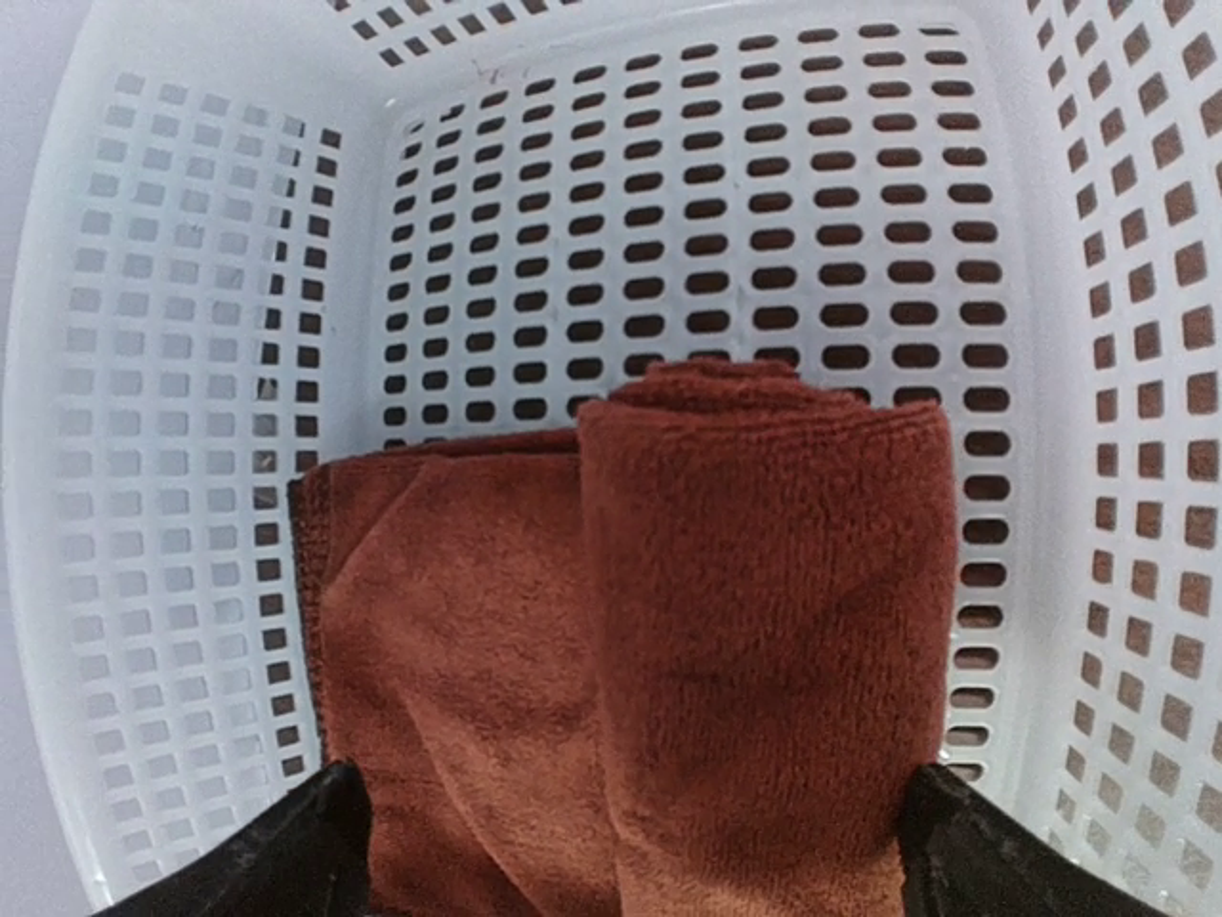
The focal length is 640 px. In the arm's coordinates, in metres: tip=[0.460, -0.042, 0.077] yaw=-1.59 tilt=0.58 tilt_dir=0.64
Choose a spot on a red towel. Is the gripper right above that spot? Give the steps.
Red towel: at (631, 658)
Spot straight below the gripper: (656, 786)
Offset right in the image ≈ -0.005 m
Offset up in the image ≈ 0.023 m
Image right, in the arm's axes = (cos(yaw), sin(yaw)) = (cos(-1.59), sin(-1.59)) = (-0.019, -1.000)
Image up, in the arm's axes = (-sin(yaw), cos(yaw)) = (1.000, -0.019)
Move = offset right * image right + offset up * image up = -0.005 * (-0.019, -1.000) + 0.023 * (1.000, -0.019) = (0.023, 0.005) m
Target = tip + move = (0.460, -0.042) + (0.023, 0.005) = (0.483, -0.037) m
Length of the move = sqrt(0.023^2 + 0.005^2) = 0.024 m
Lined up (within 0.02 m)? 0.024 >= 0.02, so no
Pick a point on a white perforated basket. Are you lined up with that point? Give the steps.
White perforated basket: at (329, 230)
Spot straight below the gripper: (656, 786)
Offset right in the image ≈ -0.125 m
Offset up in the image ≈ 0.136 m
Image right, in the arm's axes = (cos(yaw), sin(yaw)) = (cos(-1.59), sin(-1.59)) = (-0.019, -1.000)
Image up, in the arm's axes = (-sin(yaw), cos(yaw)) = (1.000, -0.019)
Move = offset right * image right + offset up * image up = -0.125 * (-0.019, -1.000) + 0.136 * (1.000, -0.019) = (0.138, 0.122) m
Target = tip + move = (0.460, -0.042) + (0.138, 0.122) = (0.598, 0.080) m
Length of the move = sqrt(0.138^2 + 0.122^2) = 0.184 m
Lined up (within 0.02 m)? 0.184 >= 0.02, so no
